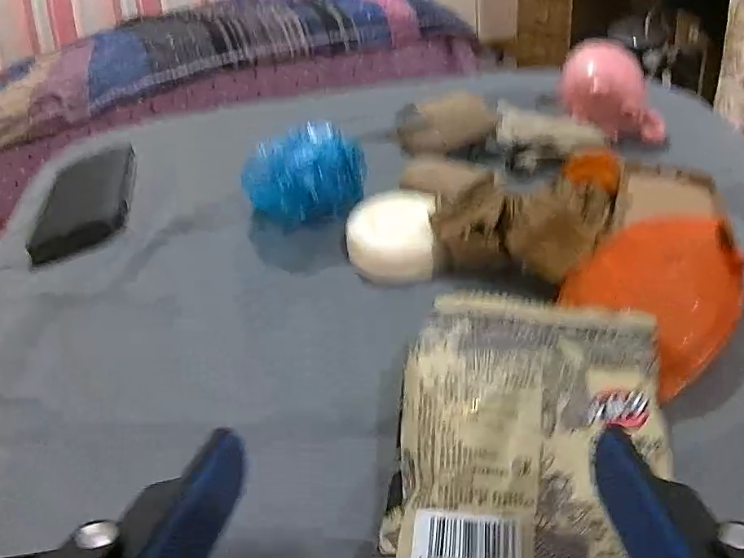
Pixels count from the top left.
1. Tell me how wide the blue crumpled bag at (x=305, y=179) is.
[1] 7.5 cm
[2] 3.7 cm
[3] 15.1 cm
[1]
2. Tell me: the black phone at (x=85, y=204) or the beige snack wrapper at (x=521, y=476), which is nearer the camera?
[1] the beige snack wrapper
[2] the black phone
[1]
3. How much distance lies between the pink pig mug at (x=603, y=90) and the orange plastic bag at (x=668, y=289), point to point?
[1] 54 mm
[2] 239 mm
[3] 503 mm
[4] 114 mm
[2]
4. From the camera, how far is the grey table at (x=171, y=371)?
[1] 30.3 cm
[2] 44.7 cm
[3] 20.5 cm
[3]
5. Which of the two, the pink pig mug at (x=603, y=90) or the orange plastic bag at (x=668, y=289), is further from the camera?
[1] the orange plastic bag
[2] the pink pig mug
[2]
